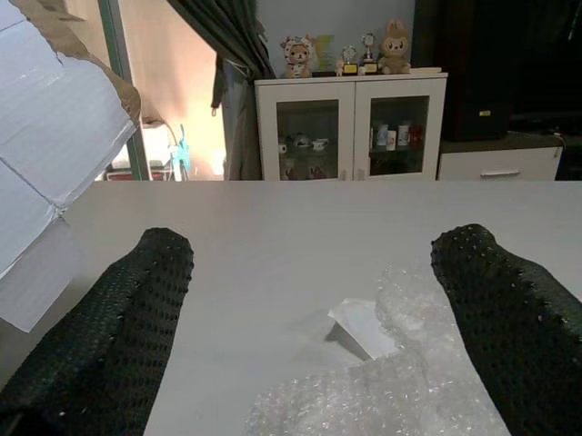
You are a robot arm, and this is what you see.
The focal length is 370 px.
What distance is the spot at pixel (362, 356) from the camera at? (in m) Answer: 0.25 metres.
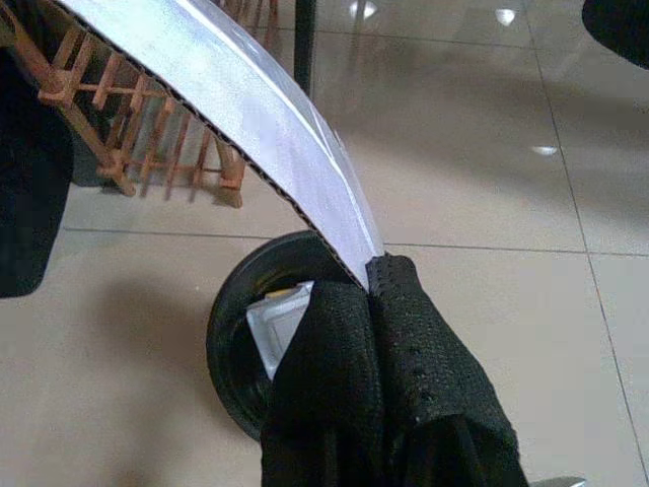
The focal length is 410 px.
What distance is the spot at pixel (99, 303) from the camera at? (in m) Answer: 0.67 metres.
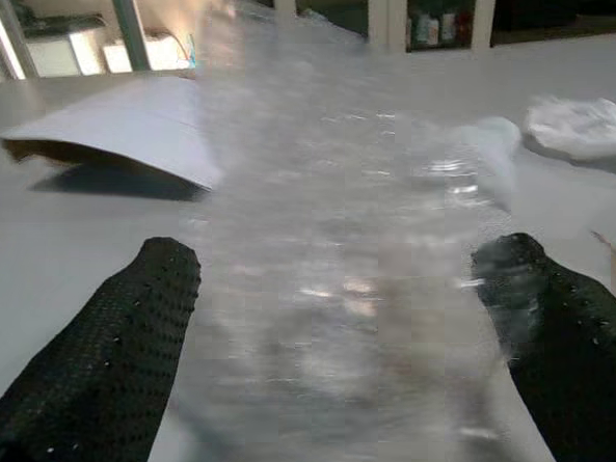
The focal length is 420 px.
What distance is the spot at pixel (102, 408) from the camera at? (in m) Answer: 0.06 metres.
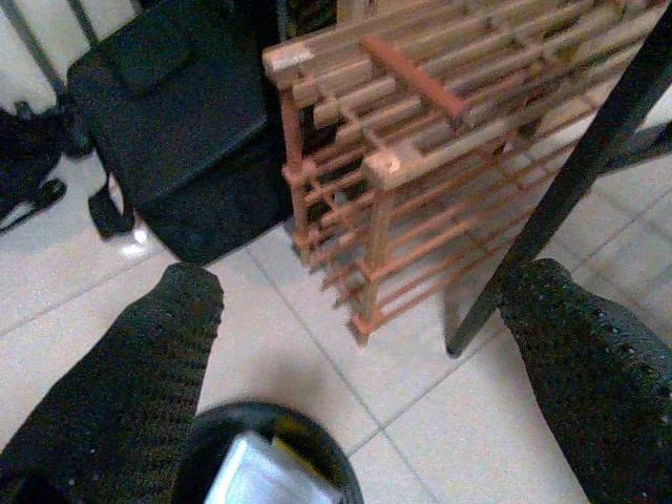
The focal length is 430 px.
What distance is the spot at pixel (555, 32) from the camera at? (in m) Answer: 0.49 metres.
